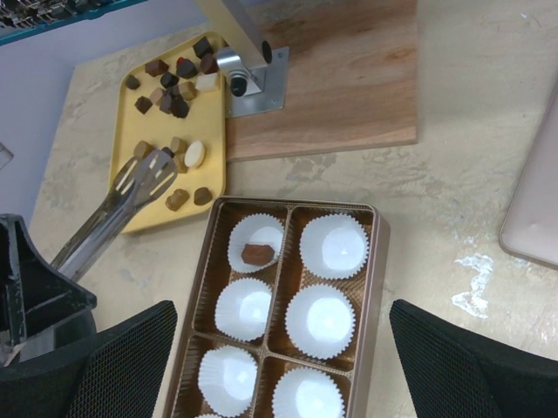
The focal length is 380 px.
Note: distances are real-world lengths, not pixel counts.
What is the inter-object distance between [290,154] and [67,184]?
46.2cm

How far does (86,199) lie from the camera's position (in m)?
0.667

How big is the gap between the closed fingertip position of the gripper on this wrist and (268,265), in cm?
29.1

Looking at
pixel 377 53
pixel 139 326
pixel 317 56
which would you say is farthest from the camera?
pixel 317 56

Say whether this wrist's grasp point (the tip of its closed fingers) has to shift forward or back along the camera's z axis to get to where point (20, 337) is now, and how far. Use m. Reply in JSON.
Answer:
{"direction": "forward", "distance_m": 0.154}

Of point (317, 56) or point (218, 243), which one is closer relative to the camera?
point (218, 243)

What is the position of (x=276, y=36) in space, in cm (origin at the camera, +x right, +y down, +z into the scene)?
(-0.3, -25.2, 55.3)

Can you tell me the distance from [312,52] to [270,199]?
227 mm

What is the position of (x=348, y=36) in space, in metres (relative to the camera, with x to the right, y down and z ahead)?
(0.091, -0.226, 0.493)

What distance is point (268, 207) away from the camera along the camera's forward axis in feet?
1.433

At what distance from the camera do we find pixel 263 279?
17.20 inches

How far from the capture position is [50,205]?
713 mm

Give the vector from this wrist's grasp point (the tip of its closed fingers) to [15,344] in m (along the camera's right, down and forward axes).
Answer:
(-0.207, 0.068, 0.150)

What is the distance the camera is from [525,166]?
0.358 meters

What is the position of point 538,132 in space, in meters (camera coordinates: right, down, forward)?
(0.255, -0.075, 0.362)

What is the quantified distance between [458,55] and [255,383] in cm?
42.2

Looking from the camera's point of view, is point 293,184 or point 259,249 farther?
point 293,184

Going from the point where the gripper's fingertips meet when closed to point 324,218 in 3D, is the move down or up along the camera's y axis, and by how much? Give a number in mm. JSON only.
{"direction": "up", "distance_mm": 28}

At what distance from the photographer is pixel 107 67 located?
0.760m

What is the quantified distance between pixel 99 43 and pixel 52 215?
34.9 centimetres

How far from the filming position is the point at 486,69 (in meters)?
0.407

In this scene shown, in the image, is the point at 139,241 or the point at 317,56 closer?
the point at 317,56

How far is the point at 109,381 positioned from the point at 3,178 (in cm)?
79.2

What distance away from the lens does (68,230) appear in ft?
2.180

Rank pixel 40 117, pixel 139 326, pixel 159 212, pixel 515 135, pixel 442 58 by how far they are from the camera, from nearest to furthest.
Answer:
pixel 139 326 → pixel 515 135 → pixel 442 58 → pixel 159 212 → pixel 40 117

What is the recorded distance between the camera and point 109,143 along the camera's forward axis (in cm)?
68.4

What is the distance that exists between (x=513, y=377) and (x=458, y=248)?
0.331 meters
